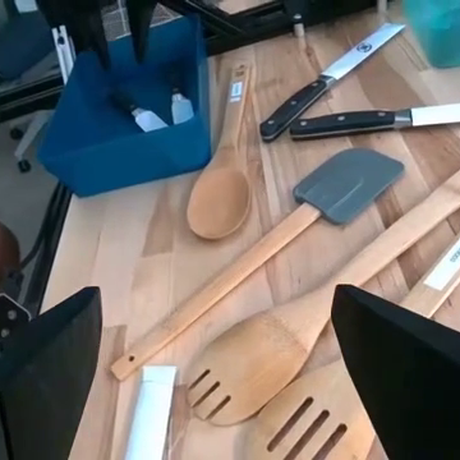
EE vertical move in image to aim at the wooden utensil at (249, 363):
Down
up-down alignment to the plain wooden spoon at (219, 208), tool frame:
Down by 6.8 cm
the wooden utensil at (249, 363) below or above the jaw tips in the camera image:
Below
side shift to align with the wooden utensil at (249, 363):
Right by 3.3 cm
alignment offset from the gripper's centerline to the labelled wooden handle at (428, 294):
Right by 15.4 cm / down by 8.6 cm
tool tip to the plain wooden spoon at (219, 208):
29.6 cm
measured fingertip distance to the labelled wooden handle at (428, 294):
23.3 cm
